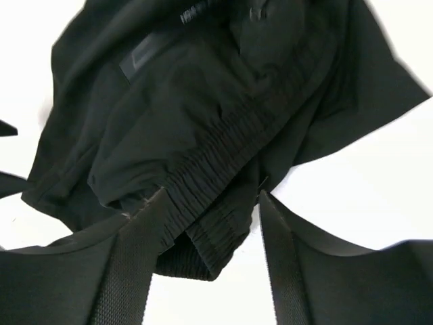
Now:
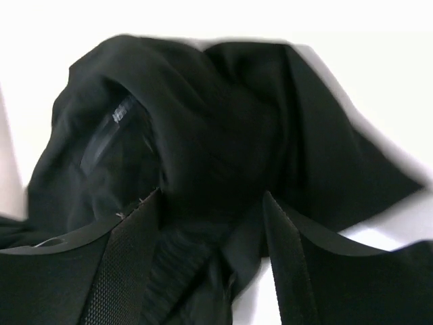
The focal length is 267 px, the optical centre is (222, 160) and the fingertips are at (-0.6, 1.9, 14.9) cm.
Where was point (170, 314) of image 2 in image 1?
[207, 209]
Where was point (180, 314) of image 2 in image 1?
[217, 207]
